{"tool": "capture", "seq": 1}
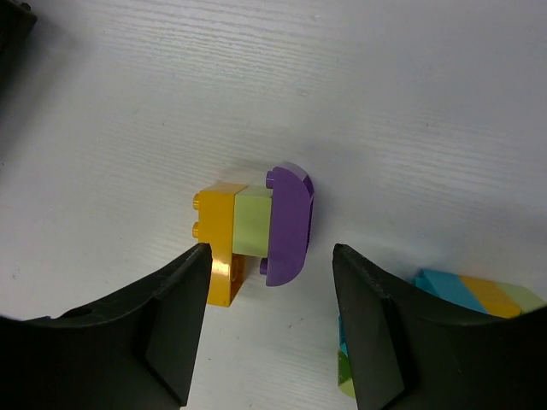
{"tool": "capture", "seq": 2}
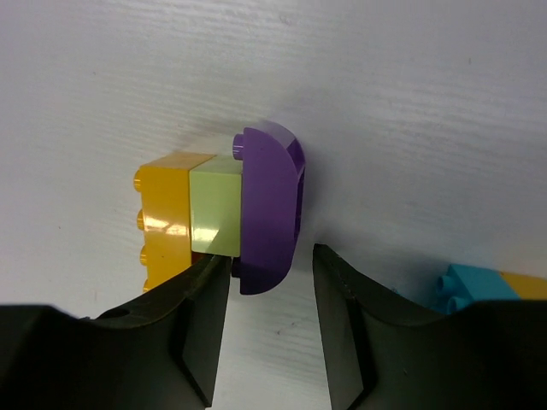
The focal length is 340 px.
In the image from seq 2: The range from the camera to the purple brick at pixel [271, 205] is 0.111 m.
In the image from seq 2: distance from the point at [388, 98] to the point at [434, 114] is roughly 0.019 m
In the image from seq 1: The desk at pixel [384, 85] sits 0.177 m from the camera.
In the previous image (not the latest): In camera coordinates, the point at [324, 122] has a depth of 0.186 m.
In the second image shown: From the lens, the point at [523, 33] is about 0.114 m away.
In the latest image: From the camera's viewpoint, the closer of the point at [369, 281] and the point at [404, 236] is the point at [369, 281].
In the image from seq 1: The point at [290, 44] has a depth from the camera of 0.181 m.
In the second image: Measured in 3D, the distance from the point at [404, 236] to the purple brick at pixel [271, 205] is 0.067 m.
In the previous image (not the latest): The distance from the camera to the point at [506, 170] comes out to 0.175 m.
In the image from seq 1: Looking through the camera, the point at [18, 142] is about 0.222 m away.
